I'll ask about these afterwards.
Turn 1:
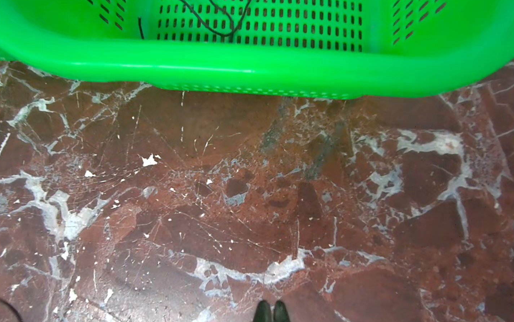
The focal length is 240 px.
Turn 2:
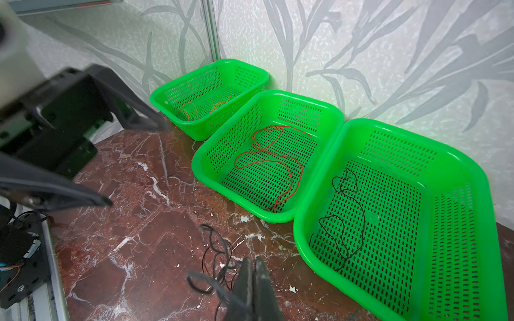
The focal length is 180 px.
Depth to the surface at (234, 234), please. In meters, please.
0.396 metres
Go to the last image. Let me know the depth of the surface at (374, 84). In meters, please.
0.453 metres
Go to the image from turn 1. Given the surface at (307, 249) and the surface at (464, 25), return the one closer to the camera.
the surface at (464, 25)
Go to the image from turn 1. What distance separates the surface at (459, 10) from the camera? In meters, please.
0.130 metres
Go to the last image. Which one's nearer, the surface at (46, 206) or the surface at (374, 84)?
the surface at (46, 206)
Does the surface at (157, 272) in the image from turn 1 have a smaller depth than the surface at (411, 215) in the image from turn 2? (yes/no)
yes
